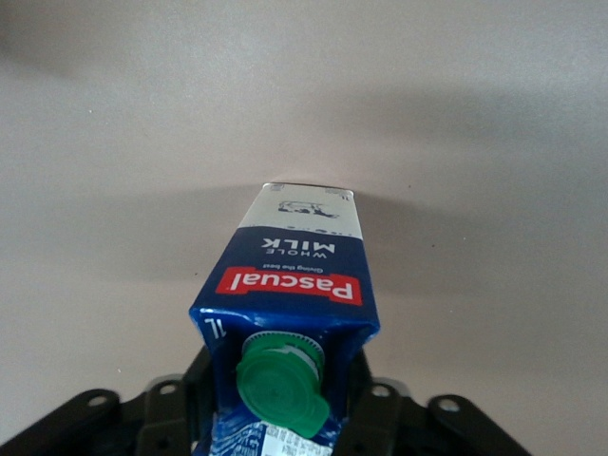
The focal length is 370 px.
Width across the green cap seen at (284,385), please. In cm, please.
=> 2.9 cm
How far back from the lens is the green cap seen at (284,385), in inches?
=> 4.7 in
